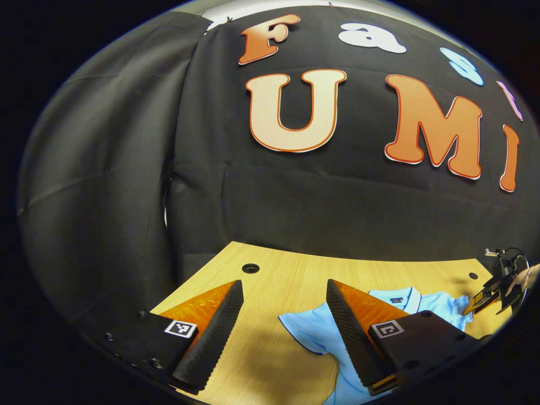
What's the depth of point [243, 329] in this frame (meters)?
0.299 m
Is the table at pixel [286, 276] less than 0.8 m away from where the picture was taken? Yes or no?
yes
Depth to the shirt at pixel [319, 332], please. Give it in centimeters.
27.8 cm
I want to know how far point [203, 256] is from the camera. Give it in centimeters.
68.2 cm
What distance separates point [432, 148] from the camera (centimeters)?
32.6 cm
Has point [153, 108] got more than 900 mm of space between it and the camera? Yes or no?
no
